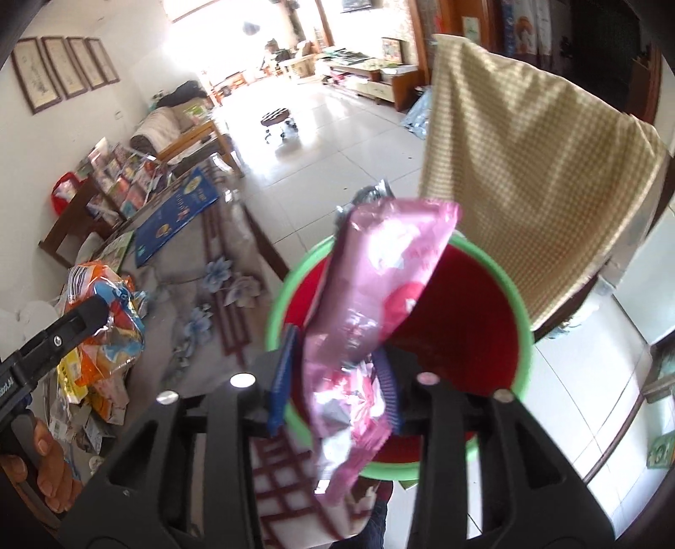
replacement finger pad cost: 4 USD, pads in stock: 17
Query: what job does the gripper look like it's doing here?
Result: It seems to be dropping a wrapper into a bin, likely clearing trash off the table.
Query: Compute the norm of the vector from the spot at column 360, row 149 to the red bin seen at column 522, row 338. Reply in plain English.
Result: As the crow flies, the spot at column 360, row 149 to the red bin seen at column 522, row 338 is 187.4 centimeters.
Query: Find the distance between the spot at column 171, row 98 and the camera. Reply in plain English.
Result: Seen from the camera, the spot at column 171, row 98 lies at a depth of 230.6 centimeters.
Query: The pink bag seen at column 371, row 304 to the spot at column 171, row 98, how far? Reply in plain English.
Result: The distance separating the pink bag seen at column 371, row 304 and the spot at column 171, row 98 is roughly 373.2 centimeters.
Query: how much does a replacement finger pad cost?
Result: A replacement finger pad costs 4 USD.
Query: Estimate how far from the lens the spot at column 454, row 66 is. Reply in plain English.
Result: The depth of the spot at column 454, row 66 is 28.6 centimeters.
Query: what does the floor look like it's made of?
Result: glossy pale tiles
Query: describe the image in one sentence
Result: A gripper holds a shiny packet over a round container beside a cluttered table, with a cloth-draped chair and a bright tiled living area behind.
